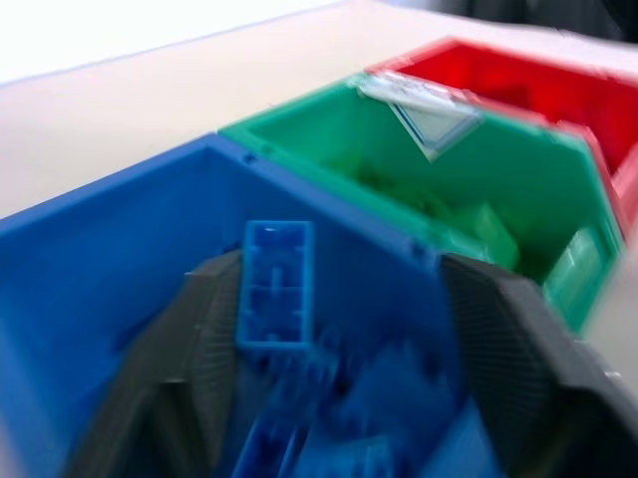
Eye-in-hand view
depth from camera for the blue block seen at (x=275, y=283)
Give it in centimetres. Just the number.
11.8
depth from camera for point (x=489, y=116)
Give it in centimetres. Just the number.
22.0
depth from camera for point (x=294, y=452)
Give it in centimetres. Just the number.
13.2
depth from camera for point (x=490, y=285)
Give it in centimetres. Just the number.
7.4
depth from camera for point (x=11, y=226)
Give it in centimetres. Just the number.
13.5
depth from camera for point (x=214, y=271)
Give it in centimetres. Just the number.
8.2
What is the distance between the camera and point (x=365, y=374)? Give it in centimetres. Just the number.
15.3
